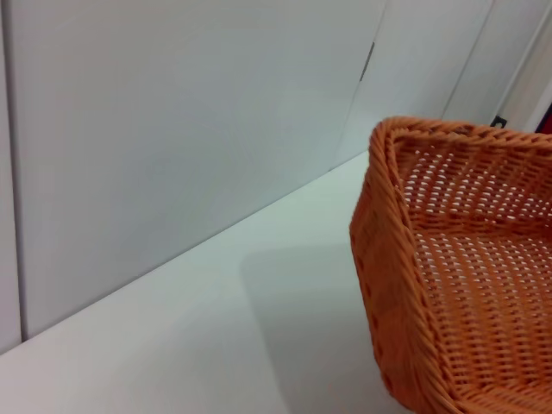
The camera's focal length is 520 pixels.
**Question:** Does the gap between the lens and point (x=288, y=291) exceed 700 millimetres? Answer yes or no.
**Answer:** no

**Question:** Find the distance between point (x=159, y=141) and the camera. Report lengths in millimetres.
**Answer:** about 359 millimetres

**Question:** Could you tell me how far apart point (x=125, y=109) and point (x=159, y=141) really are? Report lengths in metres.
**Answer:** about 0.045 metres

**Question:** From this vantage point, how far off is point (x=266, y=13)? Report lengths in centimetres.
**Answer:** about 37.8 centimetres

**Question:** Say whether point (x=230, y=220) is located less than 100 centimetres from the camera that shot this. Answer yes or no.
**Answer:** yes

